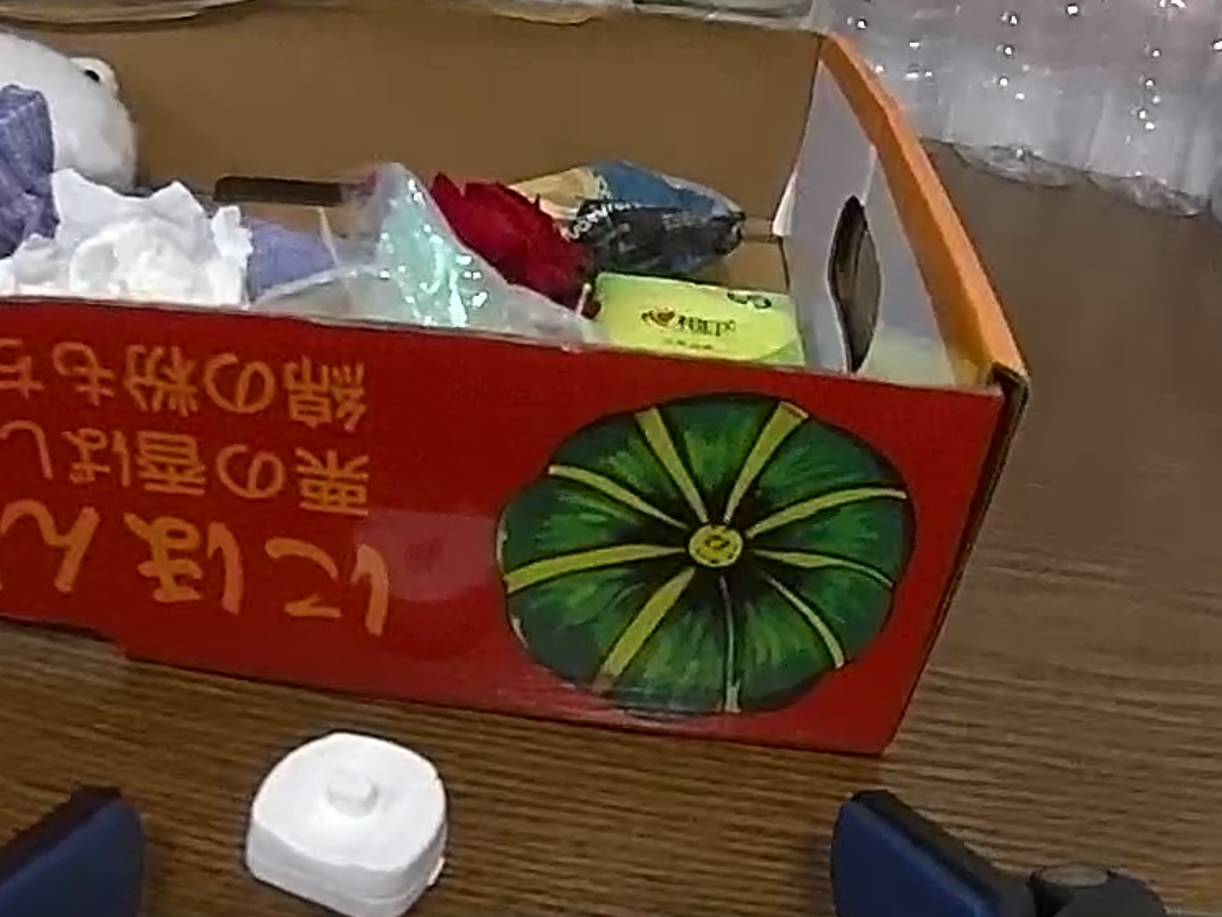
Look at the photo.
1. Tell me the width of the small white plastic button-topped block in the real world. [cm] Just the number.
2.9
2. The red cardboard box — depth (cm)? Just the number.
17.9
